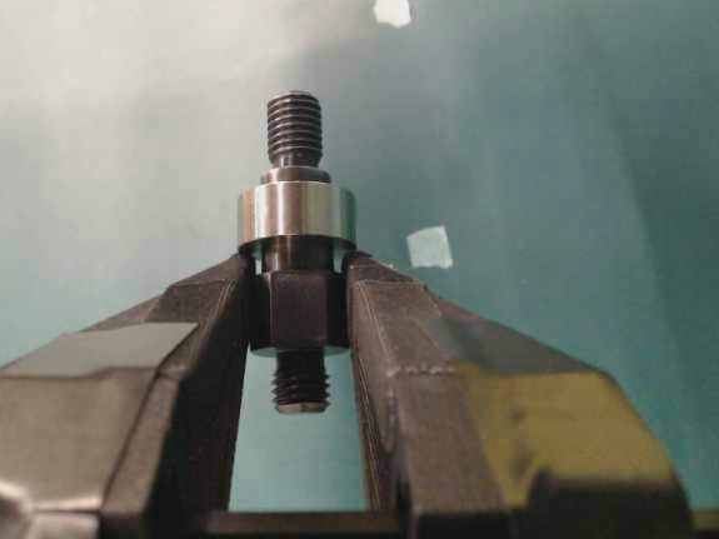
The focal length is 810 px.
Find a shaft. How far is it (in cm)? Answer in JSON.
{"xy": [295, 126], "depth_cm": 16.2}
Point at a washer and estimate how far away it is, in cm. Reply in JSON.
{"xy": [295, 215], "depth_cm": 15.5}
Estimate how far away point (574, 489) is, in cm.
6.2
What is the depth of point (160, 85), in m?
0.28
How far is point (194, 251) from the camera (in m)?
0.25
